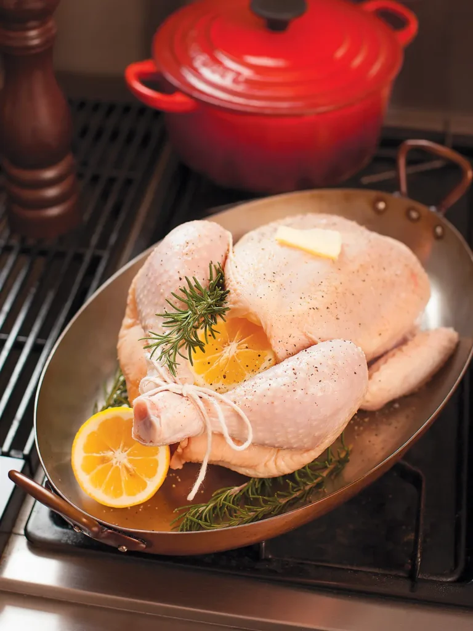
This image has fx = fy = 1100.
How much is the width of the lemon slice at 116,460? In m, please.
0.064 metres.
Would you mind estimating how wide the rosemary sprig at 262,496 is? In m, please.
0.026 metres.
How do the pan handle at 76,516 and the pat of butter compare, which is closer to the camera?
The pan handle.
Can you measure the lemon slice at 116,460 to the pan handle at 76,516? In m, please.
0.065 metres.
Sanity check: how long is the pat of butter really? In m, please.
0.047 metres.
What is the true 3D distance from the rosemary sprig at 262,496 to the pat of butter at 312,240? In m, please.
0.185 metres.
